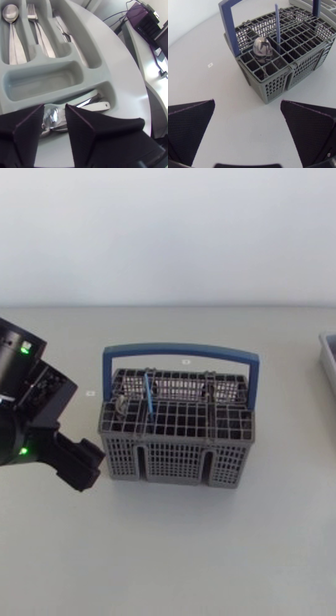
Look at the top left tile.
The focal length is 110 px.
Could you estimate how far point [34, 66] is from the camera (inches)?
5.4 inches.
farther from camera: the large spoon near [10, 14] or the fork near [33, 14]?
The fork.
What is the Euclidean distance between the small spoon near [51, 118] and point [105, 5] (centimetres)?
104.1 centimetres.
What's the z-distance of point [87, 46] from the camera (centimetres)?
23.7 centimetres.
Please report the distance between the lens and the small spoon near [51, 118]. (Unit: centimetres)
13.4 centimetres.
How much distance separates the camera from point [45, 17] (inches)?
8.5 inches.
